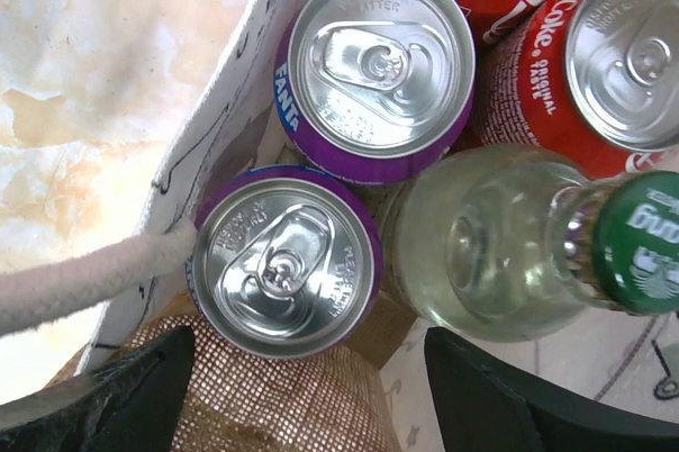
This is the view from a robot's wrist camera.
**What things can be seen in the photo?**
Purple and red drink cans, a clear bottle with a green cap, a white bag with a rope handle, some brown mesh material and two dark gripper fingers.

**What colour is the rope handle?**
Off-white

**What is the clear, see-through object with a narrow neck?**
A glass bottle

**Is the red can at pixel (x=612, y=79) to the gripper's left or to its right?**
right

